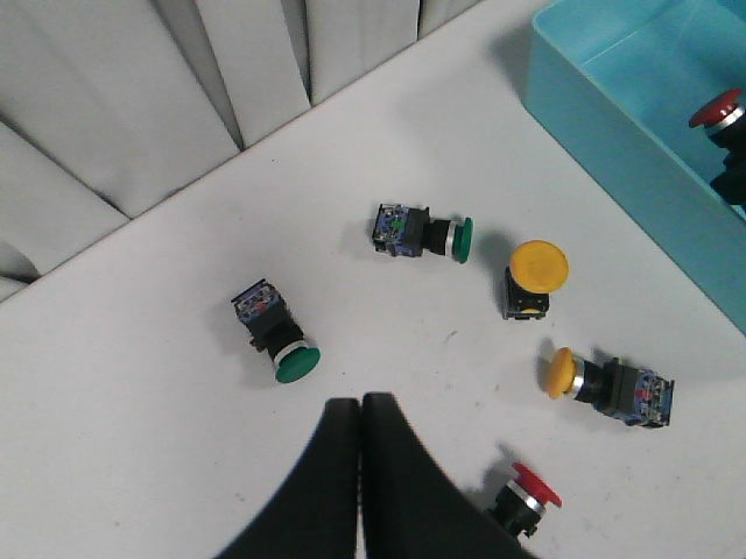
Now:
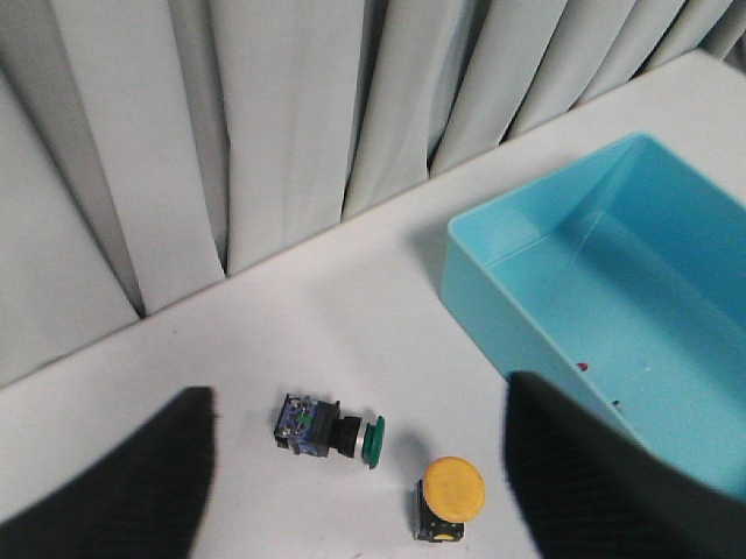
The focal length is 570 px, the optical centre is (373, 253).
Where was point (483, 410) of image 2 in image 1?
[568, 207]
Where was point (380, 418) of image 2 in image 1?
[468, 219]
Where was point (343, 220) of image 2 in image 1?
[420, 37]
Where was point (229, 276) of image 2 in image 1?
[314, 106]
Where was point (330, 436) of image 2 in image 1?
[422, 237]
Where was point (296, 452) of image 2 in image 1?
[393, 254]
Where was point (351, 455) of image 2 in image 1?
[442, 253]
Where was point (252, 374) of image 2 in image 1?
[346, 191]
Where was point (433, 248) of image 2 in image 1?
[514, 54]
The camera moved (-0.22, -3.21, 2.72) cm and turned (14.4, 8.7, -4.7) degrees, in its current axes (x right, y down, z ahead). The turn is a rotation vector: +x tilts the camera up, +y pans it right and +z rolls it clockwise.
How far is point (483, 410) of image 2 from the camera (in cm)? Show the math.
Same point in image 1: (568, 207)
Lens distortion: small
Without the rotation = (568, 207) rotated by (-14.4, -8.7, 4.7) degrees = (474, 363)
Disparity in y = 363 − 410 = -47 px
Pixels from centre = 363 − 253 = 110 px
Depth = (focal length × move down − pixels from centre × move ahead) ÷ disparity = (570 × (-3.21) − 110 × 2.72) ÷ (-47) = (-1829.7 − 299.2) ÷ (-47) = -2128.9 ÷ (-47) = 45.3 cm
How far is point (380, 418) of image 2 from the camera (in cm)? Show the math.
Same point in image 1: (468, 219)
Lens distortion: small
Without the rotation = (468, 219) rotated by (-14.4, -8.7, 4.7) degrees = (378, 368)
Disparity in y = 368 − 418 = -50 px
Pixels from centre = 368 − 253 = 115 px
Depth = (focal length × move down − pixels from centre × move ahead) ÷ disparity = (570 × (-3.21) − 115 × 2.72) ÷ (-50) = (-1829.7 − 312.8) ÷ (-50) = -2142.5 ÷ (-50) = 42.9 cm
